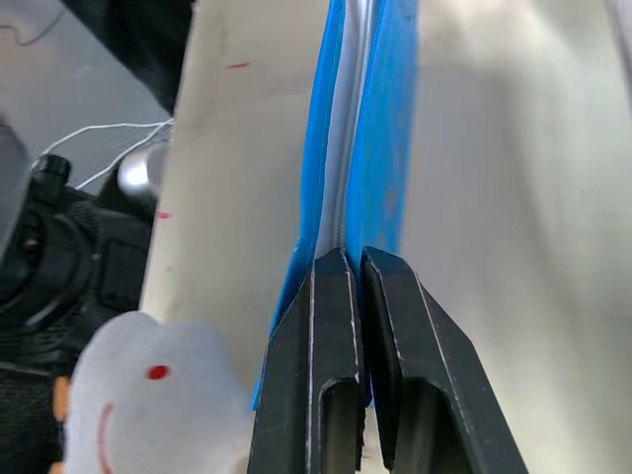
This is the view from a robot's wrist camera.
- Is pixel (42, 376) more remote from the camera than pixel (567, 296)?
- yep
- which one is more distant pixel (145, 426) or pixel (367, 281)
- pixel (145, 426)
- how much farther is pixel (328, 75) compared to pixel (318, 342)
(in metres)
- 0.042m
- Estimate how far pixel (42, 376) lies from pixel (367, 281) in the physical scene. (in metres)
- 0.316m
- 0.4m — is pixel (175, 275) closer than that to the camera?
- yep
